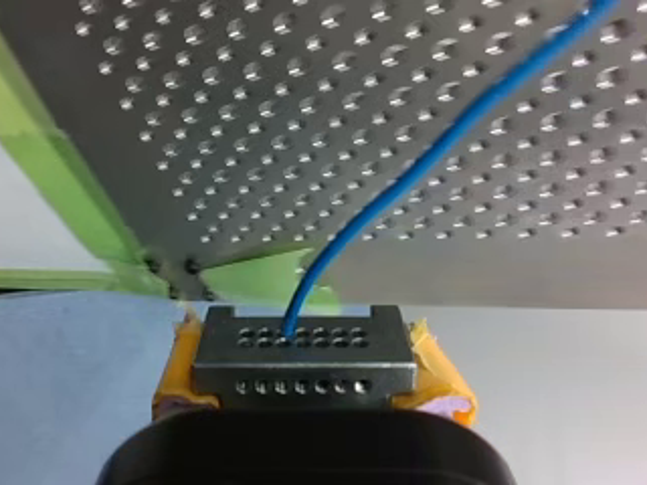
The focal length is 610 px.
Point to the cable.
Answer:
[429, 156]

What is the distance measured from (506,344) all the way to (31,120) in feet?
1.271

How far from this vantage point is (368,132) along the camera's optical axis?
0.955 ft

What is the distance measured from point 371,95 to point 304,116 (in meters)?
0.034

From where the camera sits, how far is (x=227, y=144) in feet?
1.011

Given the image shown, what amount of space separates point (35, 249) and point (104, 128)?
0.504 ft

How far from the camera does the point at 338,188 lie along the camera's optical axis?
12.59 inches

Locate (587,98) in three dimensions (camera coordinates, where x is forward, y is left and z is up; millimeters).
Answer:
(255, -107, 58)

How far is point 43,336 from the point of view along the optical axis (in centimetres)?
49.8

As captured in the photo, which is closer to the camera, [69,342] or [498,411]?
[69,342]

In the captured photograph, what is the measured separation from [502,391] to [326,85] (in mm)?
380

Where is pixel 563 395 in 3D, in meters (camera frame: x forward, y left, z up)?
(0.541, -0.208, -0.133)

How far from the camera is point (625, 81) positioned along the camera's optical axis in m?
0.246

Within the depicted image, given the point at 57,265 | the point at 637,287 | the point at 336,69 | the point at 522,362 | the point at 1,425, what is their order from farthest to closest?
the point at 1,425 > the point at 522,362 > the point at 57,265 > the point at 637,287 > the point at 336,69

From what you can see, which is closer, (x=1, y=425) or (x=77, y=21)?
(x=77, y=21)

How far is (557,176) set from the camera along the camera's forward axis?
29.0 centimetres

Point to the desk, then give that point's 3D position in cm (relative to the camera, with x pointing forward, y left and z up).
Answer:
[569,91], at (25.4, -9.9, 6.1)

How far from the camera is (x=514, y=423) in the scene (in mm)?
586

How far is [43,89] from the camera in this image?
0.301 m
